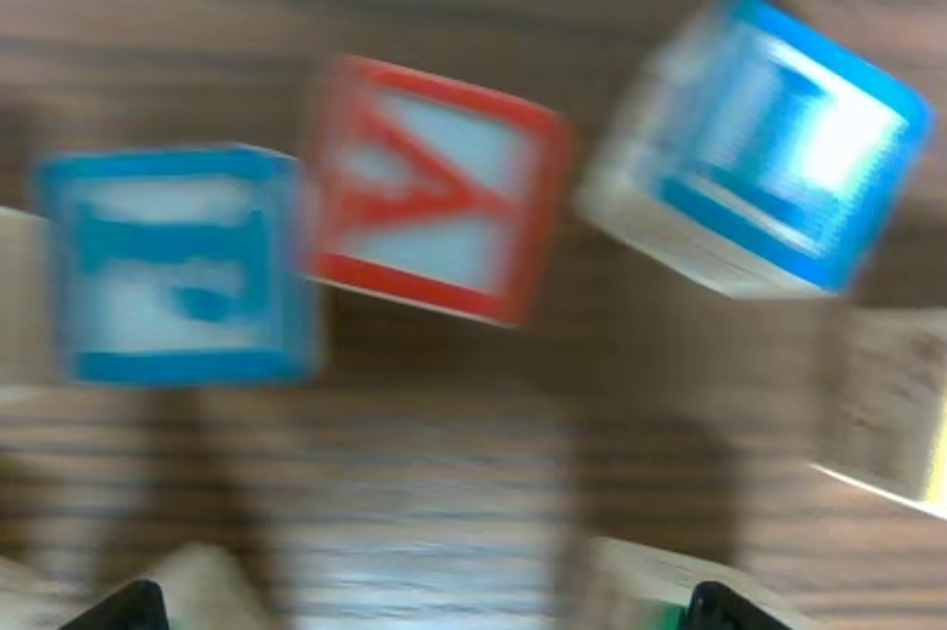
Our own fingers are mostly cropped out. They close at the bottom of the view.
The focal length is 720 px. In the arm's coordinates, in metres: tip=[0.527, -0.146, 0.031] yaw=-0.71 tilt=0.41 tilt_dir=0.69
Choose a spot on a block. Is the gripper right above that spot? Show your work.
Block: at (764, 143)
Going straight down, the gripper lands at: (397, 546)
Gap right in the picture ≈ 0.047 m
Gap up in the picture ≈ 0.064 m
Picture right, in the arm's axes = (cos(yaw), sin(yaw)) = (cos(-0.71), sin(-0.71)) = (0.758, -0.652)
Picture up, in the arm's axes = (-sin(yaw), cos(yaw)) = (0.652, 0.758)
Move = gap right × picture right + gap up × picture up = 0.047 × (0.758, -0.652) + 0.064 × (0.652, 0.758) = (0.077, 0.018) m
New position = tip + move = (0.527, -0.146) + (0.077, 0.018) = (0.604, -0.128) m
Length of the move = √(0.077² + 0.018²) = 0.079 m
Lined up (within 0.02 m)? 0.079 ≥ 0.02, so no
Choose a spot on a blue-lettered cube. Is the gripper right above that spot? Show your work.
Blue-lettered cube: at (182, 302)
Going straight down, the gripper lands at: (397, 546)
Gap right in the picture ≈ -0.030 m
Gap up in the picture ≈ 0.043 m
Picture right, in the arm's axes = (cos(yaw), sin(yaw)) = (cos(-0.71), sin(-0.71)) = (0.758, -0.652)
Picture up, in the arm's axes = (-sin(yaw), cos(yaw)) = (0.652, 0.758)
Move = gap right × picture right + gap up × picture up = -0.030 × (0.758, -0.652) + 0.043 × (0.652, 0.758) = (0.005, 0.052) m
New position = tip + move = (0.527, -0.146) + (0.005, 0.052) = (0.532, -0.094) m
Length of the move = √(0.005² + 0.052²) = 0.052 m
Lined up (within 0.02 m)? 0.052 ≥ 0.02, so no
